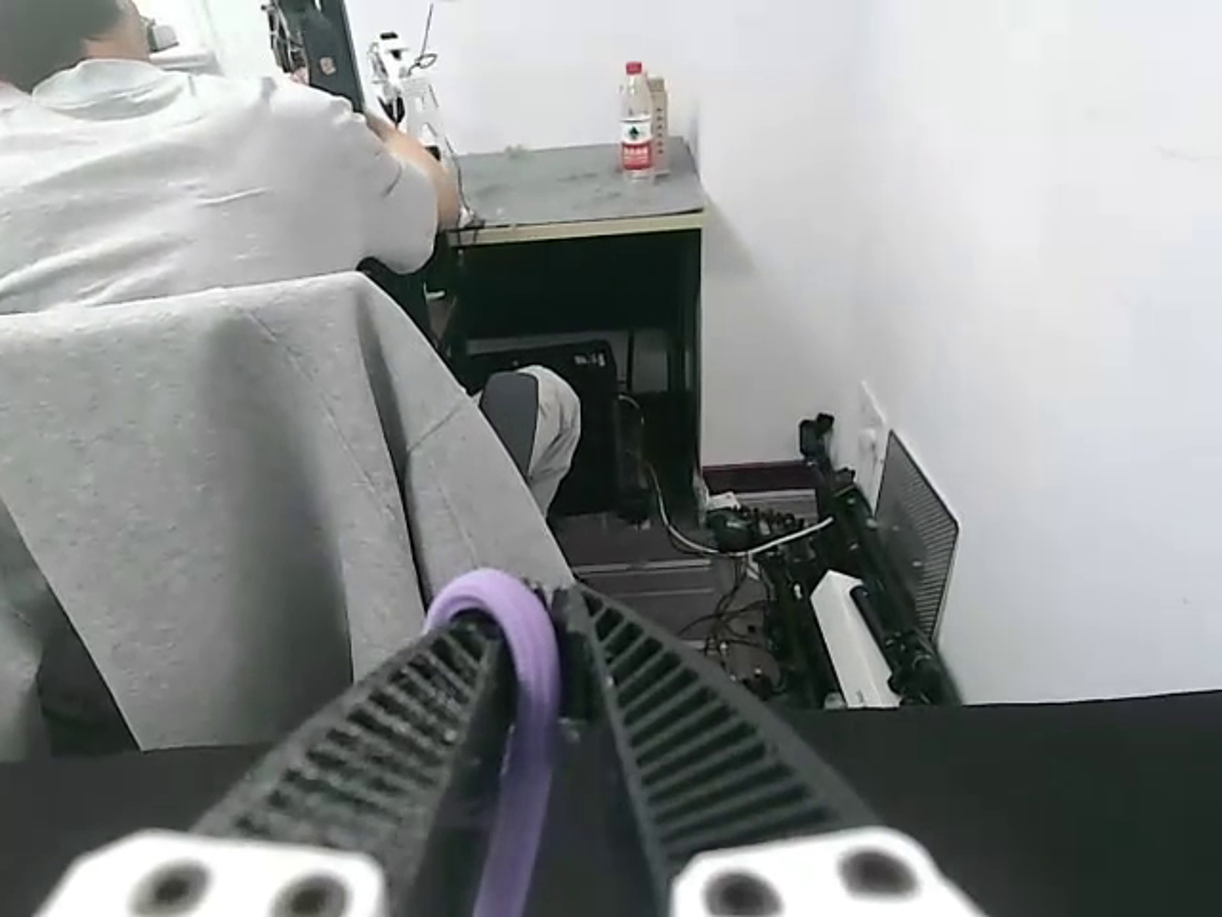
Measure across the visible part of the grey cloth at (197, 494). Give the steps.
Physical span ≈ 30.7 cm
Edge pixels: (45, 574), (441, 368)
Span in the image = √((441 − 45)² + (574 − 368)²) = 446 px
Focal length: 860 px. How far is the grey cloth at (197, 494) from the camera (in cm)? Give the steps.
Distance from the camera = focal length × physical span ÷ span in the image = 860 × 30.7 ÷ 446 = 59.2 cm
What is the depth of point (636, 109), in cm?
152.7
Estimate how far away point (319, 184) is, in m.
0.821
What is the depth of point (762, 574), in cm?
166.0
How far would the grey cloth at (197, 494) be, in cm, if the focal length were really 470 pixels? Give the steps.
Distance from the camera = focal length × physical span ÷ span in the image = 470 × 30.7 ÷ 446 = 32.4 cm
